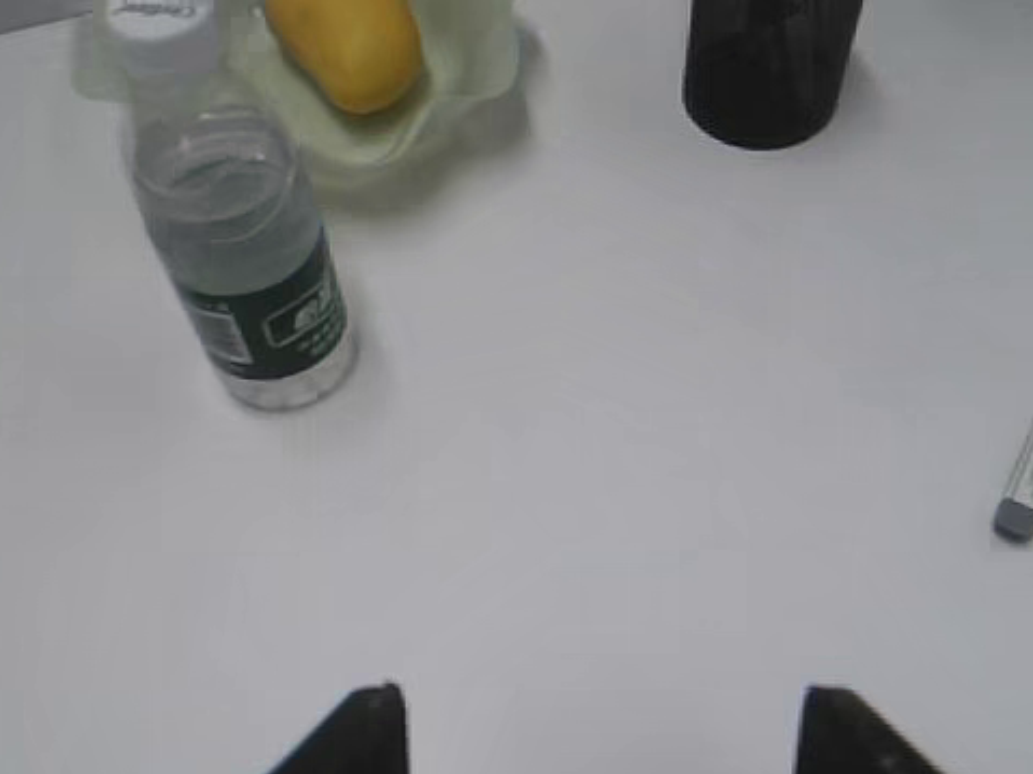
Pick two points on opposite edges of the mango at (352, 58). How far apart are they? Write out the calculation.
Real size ≈ 6.6 cm
Endpoints: (287, 58), (421, 58)
Size in pixels = 421 − 287 = 134 px
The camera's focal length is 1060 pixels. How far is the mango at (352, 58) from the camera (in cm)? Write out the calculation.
Distance from the camera = focal length × real size / size in pixels = 1060 × 6.6 / 134 = 52.2 cm
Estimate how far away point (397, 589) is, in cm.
39.9
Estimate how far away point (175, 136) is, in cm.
33.2
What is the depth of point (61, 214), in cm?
49.2
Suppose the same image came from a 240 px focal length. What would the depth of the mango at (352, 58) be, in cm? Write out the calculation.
Distance from the camera = focal length × real size / size in pixels = 240 × 6.6 / 134 = 11.8 cm
